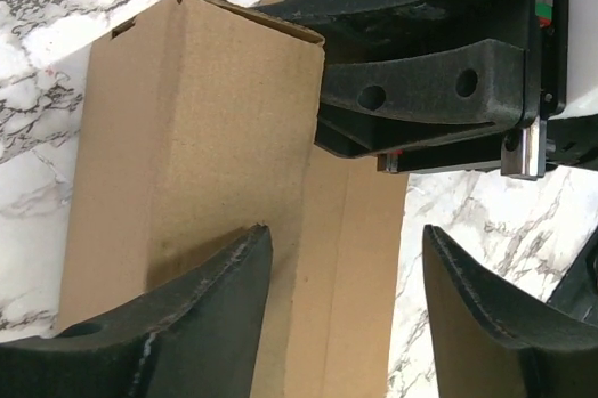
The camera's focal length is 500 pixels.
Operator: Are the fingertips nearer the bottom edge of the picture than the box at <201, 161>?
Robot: Yes.
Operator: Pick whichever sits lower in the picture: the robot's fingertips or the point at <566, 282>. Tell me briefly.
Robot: The point at <566, 282> is lower in the picture.
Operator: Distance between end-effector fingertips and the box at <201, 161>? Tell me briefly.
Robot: The Euclidean distance from the gripper fingertips to the box at <201, 161> is 4.7 cm.
